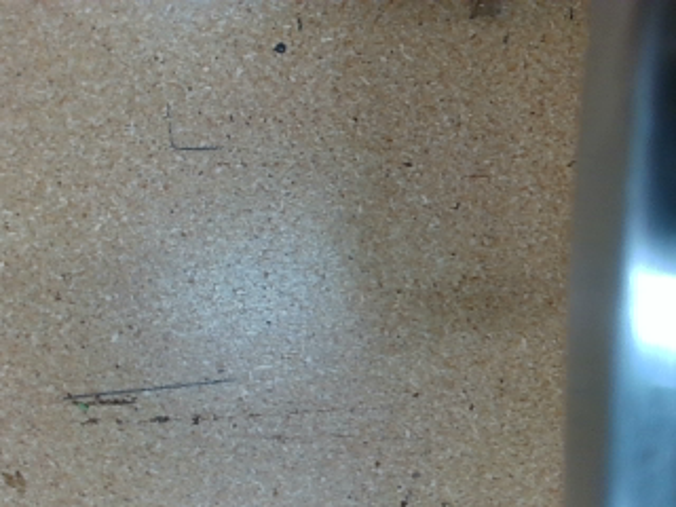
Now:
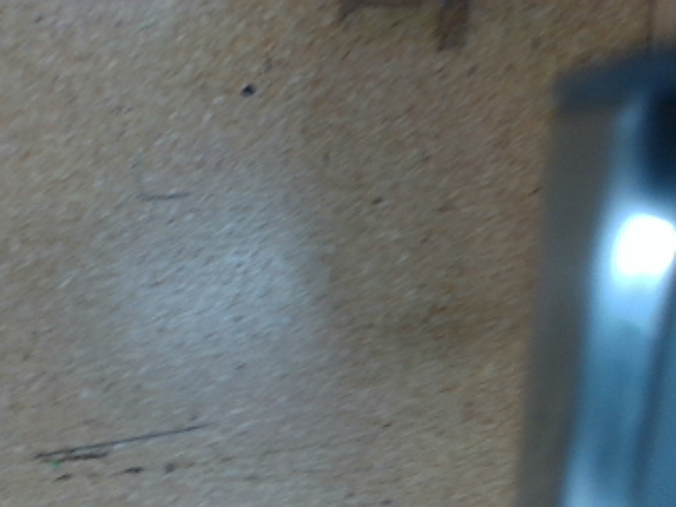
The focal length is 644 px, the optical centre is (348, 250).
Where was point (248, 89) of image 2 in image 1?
[279, 47]
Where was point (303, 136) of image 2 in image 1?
[335, 93]
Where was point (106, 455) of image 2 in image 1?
[134, 401]
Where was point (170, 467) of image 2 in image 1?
[196, 419]
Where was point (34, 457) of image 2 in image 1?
[63, 398]
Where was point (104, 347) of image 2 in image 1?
[134, 296]
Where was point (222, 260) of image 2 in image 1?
[250, 216]
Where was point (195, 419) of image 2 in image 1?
[221, 372]
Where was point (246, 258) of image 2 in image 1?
[274, 215]
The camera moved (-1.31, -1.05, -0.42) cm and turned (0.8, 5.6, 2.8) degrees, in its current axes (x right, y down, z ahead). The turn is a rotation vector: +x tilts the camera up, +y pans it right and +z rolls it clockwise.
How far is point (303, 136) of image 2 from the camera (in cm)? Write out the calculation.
In image 1: (335, 93)
Lens distortion: small
Without the rotation = (335, 93) rotated by (-0.8, -5.6, -2.8) degrees = (264, 104)
Parallax in x = 264 - 303 = -39 px
Pixels from centre = 264 - 348 = -84 px
Depth = (focal length · move right - pixels from centre · move ahead) / parallax = (644 · (-1.31) - (-84) · (-0.42)) / (-39) = (-843.64 - 35.28) / (-39) = -878.92 / (-39) = 22.5 cm
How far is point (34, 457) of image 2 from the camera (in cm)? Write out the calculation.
In image 1: (63, 398)
Lens distortion: small
Without the rotation = (63, 398) rotated by (-0.8, -5.6, -2.8) degrees = (-9, 431)
Parallax in x = -9 - 34 = -43 px
Pixels from centre = -9 - 348 = -357 px
Depth = (focal length · move right - pixels from centre · move ahead) / parallax = (644 · (-1.31) - (-357) · (-0.42)) / (-43) = (-843.64 - 149.94) / (-43) = -993.58 / (-43) = 23.1 cm
